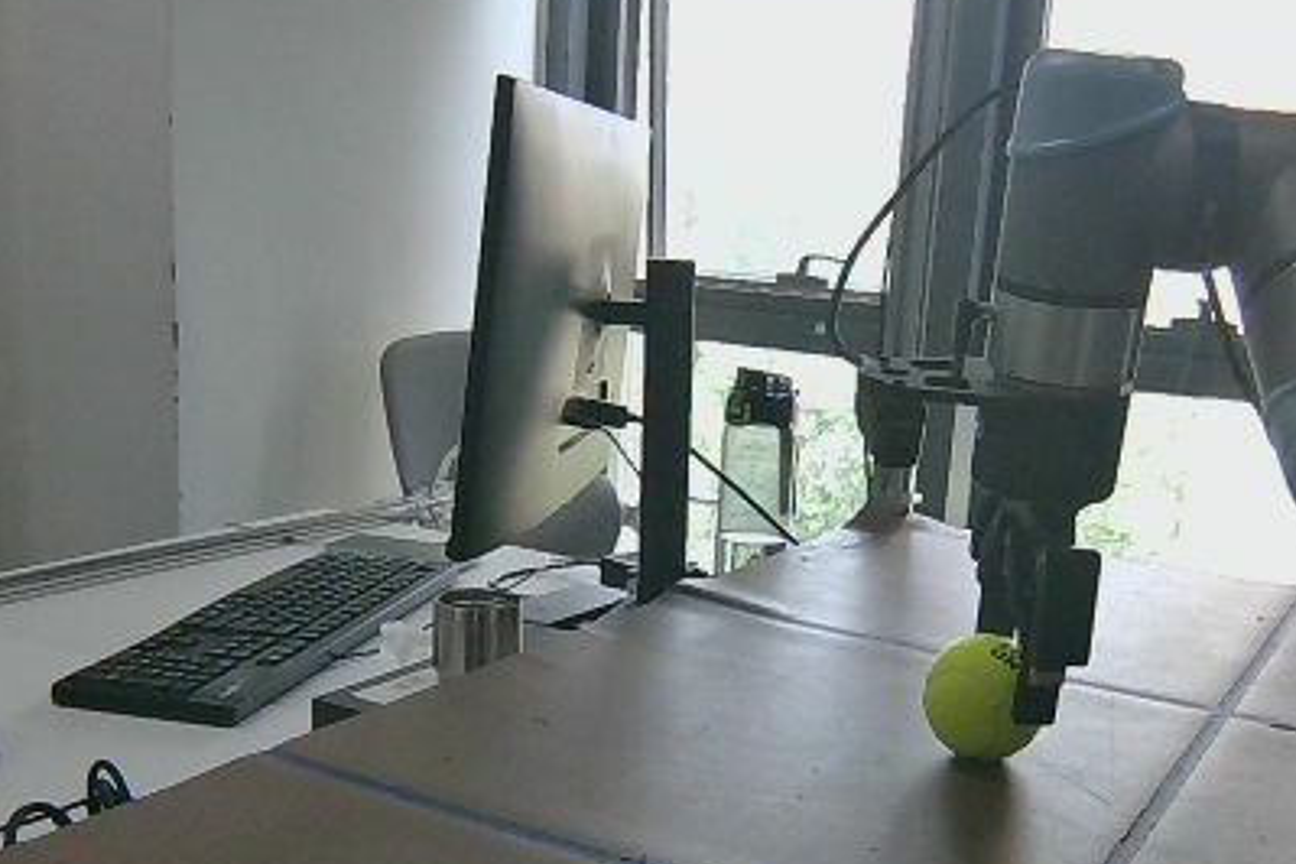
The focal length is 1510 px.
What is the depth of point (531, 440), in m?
1.102
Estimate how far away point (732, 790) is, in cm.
75.5
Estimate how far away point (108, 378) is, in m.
2.303
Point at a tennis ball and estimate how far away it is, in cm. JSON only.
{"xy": [966, 699], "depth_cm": 80.0}
